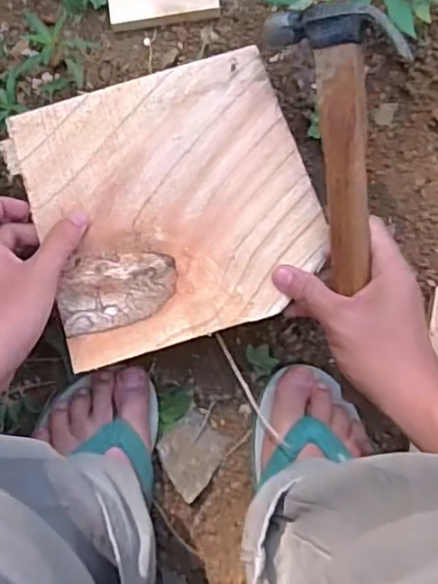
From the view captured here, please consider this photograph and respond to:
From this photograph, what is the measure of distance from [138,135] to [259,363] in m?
0.217

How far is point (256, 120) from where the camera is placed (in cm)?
47.2

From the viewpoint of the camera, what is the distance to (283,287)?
1.551 feet

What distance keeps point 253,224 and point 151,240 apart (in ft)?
0.254

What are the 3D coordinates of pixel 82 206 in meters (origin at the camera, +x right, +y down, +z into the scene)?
(-0.102, -0.064, 0.463)

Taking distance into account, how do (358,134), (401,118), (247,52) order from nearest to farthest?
(358,134)
(247,52)
(401,118)

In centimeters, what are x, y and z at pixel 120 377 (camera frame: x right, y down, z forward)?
(-8.4, 7.0, 53.9)

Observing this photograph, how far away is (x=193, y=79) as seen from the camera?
46.5cm

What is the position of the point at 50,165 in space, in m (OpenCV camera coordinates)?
(-0.126, -0.095, 0.459)

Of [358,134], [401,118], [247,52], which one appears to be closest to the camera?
[358,134]

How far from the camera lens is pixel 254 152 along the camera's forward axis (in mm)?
474

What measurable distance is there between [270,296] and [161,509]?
0.212 m

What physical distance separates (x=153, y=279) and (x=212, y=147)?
109mm

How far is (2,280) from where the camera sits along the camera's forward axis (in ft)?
1.371

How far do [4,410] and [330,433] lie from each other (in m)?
0.269

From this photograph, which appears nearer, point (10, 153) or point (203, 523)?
point (10, 153)

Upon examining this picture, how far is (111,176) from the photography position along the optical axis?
46.3 cm

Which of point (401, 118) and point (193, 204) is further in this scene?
point (401, 118)

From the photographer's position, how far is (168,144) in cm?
46.7

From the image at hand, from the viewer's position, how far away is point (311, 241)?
48.0 centimetres

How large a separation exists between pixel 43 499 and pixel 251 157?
274 mm

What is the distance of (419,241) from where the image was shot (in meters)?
0.557
